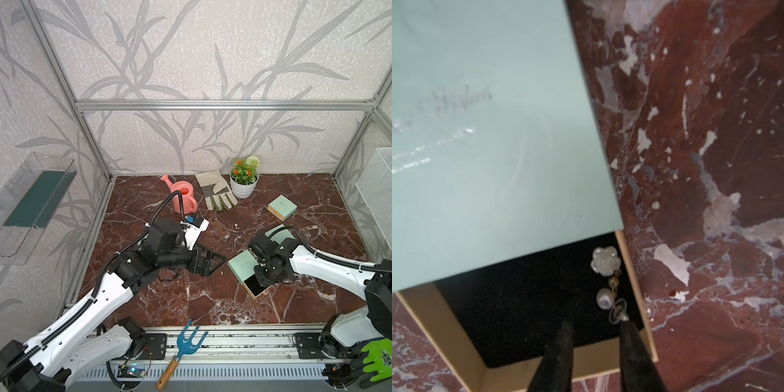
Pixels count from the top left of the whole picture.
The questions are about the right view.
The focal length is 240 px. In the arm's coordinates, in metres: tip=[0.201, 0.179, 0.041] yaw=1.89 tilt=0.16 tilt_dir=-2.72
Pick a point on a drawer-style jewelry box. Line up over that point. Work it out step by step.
Drawer-style jewelry box: at (436, 125)
Spot straight below the gripper: (596, 306)
Gap right in the picture ≈ -0.047 m
Gap up in the picture ≈ 0.072 m
Picture right, in the arm's axes = (cos(yaw), sin(yaw)) = (cos(1.89), sin(1.89)) = (-0.314, 0.949)
Picture up, in the arm's axes = (-sin(yaw), cos(yaw)) = (-0.949, -0.314)
Move = gap right × picture right + gap up × picture up = -0.047 × (-0.314, 0.949) + 0.072 × (-0.949, -0.314) = (-0.054, -0.067) m
Target = tip + move = (0.201, 0.179) + (-0.054, -0.067) = (0.147, 0.112) m
Distance to move = √((-0.054)² + (-0.067)²) = 0.086 m
Lined up already (within 0.02 m)? 0.086 ≥ 0.02, so no
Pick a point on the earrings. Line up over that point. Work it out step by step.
Earrings: at (606, 271)
Spot straight below the gripper: (596, 306)
Gap right in the picture ≈ 0.004 m
Gap up in the picture ≈ 0.019 m
Picture right, in the arm's axes = (cos(yaw), sin(yaw)) = (cos(1.89), sin(1.89)) = (-0.314, 0.949)
Picture up, in the arm's axes = (-sin(yaw), cos(yaw)) = (-0.949, -0.314)
Move = gap right × picture right + gap up × picture up = 0.004 × (-0.314, 0.949) + 0.019 × (-0.949, -0.314) = (-0.019, -0.002) m
Target = tip + move = (0.201, 0.179) + (-0.019, -0.002) = (0.182, 0.177) m
Distance to move = √((-0.019)² + (-0.002)²) = 0.019 m
Lined up already (within 0.02 m)? 0.019 < 0.02, so yes
